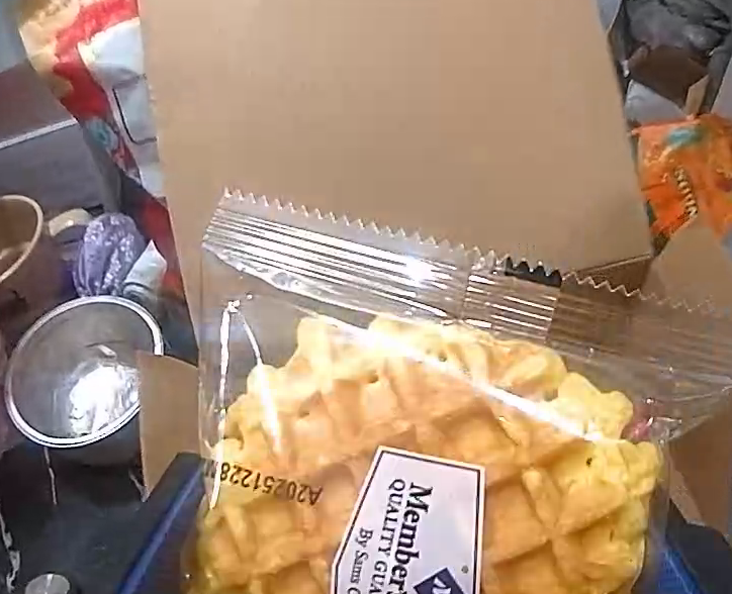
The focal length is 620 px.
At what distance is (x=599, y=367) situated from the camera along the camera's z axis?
100 mm

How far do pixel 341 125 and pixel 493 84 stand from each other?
0.075 metres

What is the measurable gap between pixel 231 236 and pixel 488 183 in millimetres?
187

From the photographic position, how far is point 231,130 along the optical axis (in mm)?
261

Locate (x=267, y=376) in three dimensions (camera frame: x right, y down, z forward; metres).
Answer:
(-0.016, 0.013, 0.102)

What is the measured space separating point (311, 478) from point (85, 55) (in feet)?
0.789

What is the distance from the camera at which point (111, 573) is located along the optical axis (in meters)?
0.076

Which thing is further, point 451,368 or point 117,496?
point 117,496

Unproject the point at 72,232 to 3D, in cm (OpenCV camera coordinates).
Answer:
(-18.7, -4.0, 36.3)

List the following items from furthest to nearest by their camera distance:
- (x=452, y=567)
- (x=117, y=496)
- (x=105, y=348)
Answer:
(x=105, y=348) > (x=117, y=496) > (x=452, y=567)

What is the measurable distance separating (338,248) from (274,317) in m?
0.017

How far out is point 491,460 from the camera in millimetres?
91

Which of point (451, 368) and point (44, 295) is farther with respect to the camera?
point (44, 295)

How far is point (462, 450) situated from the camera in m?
0.092

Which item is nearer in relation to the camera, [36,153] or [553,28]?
[553,28]

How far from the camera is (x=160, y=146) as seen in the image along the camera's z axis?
256 millimetres

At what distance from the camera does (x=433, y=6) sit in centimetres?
26.9

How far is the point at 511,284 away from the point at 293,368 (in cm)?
4.0

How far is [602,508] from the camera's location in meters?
0.086

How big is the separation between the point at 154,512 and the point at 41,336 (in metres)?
0.285

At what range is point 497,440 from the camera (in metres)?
0.092

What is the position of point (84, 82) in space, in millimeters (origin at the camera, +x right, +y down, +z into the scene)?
(-132, -99, 255)

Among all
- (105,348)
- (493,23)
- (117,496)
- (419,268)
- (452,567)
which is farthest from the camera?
(105,348)
